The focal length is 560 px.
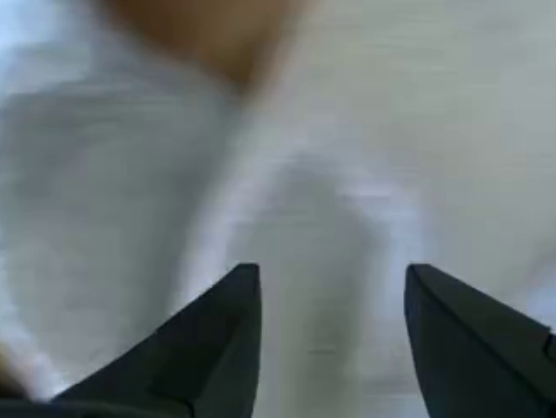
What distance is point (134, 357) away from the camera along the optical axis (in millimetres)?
68

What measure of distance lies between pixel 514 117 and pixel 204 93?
8.3cm

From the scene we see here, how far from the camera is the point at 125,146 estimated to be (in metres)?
0.132

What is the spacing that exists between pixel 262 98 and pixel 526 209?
0.092 meters

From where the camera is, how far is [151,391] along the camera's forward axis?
2.35 inches

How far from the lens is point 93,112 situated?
0.413 feet

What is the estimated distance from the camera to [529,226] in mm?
174

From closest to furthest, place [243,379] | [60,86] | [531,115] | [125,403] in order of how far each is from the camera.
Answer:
[125,403]
[243,379]
[60,86]
[531,115]

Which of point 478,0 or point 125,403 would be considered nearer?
point 125,403

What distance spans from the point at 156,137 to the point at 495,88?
0.283ft

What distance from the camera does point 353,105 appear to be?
138mm

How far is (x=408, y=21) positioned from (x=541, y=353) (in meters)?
0.083

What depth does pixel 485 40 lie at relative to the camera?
0.131 metres

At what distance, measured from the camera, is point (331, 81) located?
133 mm

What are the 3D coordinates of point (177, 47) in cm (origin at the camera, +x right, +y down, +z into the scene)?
(-2.3, -3.6, 12.3)

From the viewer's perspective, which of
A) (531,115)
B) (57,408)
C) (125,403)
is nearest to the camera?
(57,408)

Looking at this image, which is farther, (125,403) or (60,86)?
(60,86)

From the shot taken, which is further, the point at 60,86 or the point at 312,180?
the point at 312,180

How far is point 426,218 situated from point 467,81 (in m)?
0.044

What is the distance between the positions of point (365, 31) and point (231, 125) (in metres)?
0.039

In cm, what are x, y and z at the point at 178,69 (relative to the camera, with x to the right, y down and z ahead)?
(-2.3, -3.2, 12.5)

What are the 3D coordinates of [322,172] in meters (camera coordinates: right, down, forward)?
(0.012, -0.010, 0.147)

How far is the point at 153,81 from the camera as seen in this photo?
0.124 m
